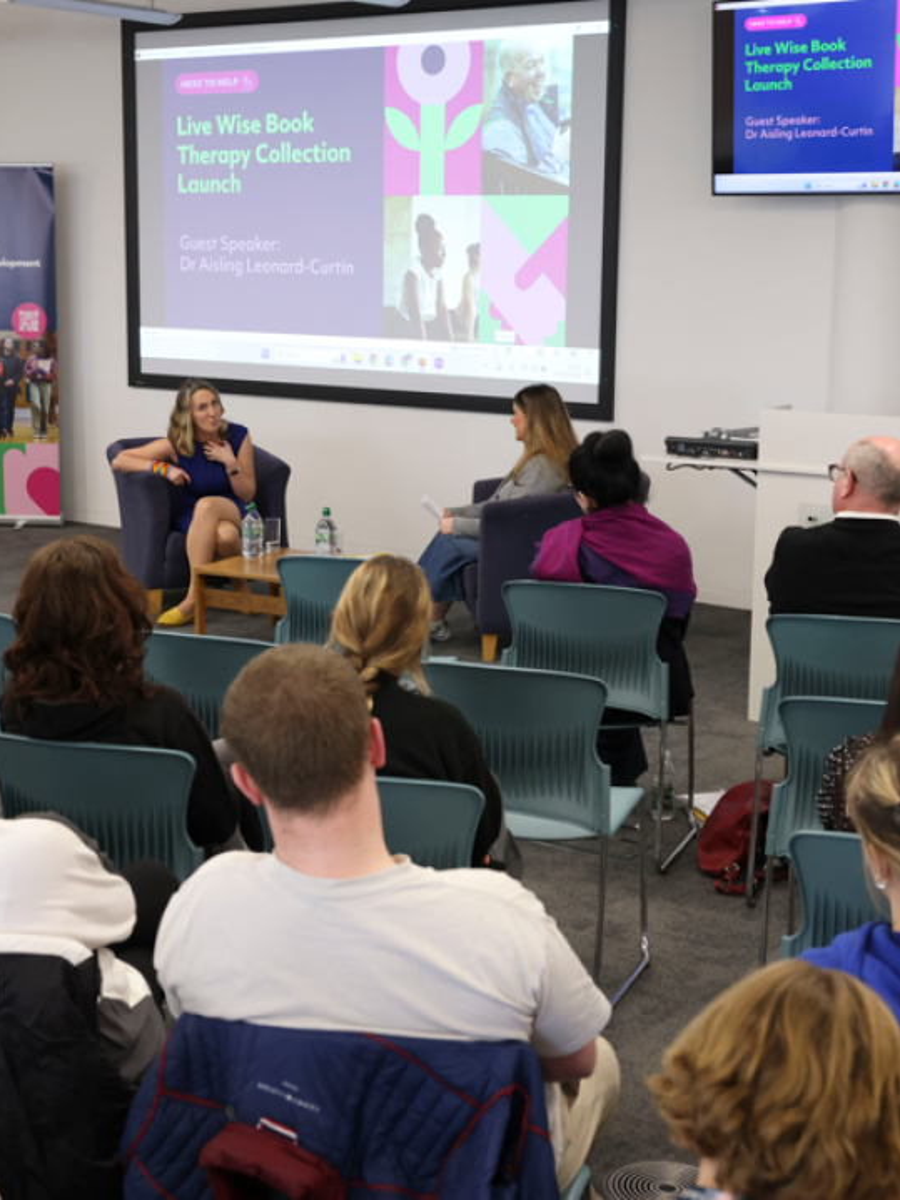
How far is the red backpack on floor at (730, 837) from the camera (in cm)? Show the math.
Edge pixels: (744, 781), (733, 896)
True size ~ 31.9 cm
Size in the image = sqrt((744 - 733)**2 + (896 - 781)**2) = 116 px
Focal length ~ 1530 px
Depth = focal length * true size / size in the image = 1530 * 31.9 / 116 = 420.8 cm
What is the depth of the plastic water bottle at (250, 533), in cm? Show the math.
Edge pixels: (252, 501), (251, 558)
True size ~ 26.1 cm
Size in the image = sqrt((252 - 251)**2 + (558 - 501)**2) = 57 px
Depth = focal length * true size / size in the image = 1530 * 26.1 / 57 = 700.6 cm
